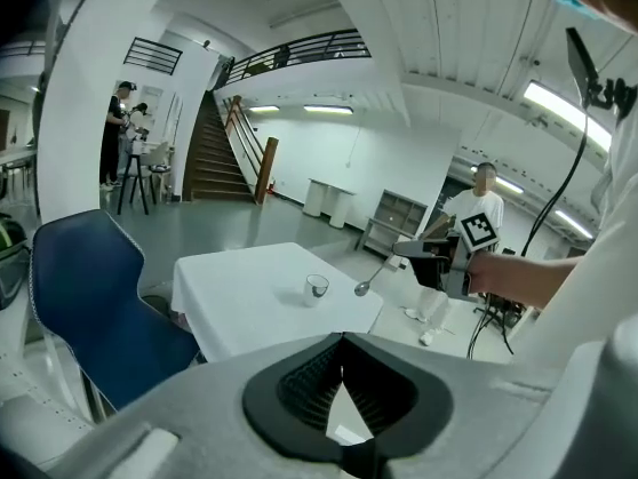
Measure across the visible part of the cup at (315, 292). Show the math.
Real size ~ 10.7 cm
Endpoints: (313, 305), (318, 275)
Apparent size = sqrt((318 - 313)**2 + (305 - 275)**2) = 30 px
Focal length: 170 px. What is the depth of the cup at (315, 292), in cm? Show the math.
Distance = focal length * real size / apparent size = 170 * 10.7 / 30 = 60.6 cm
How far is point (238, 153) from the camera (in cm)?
331.9
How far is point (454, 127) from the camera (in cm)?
246.4
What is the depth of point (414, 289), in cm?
268.9
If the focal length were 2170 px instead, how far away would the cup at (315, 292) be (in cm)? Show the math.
Distance = focal length * real size / apparent size = 2170 * 10.7 / 30 = 774.0 cm
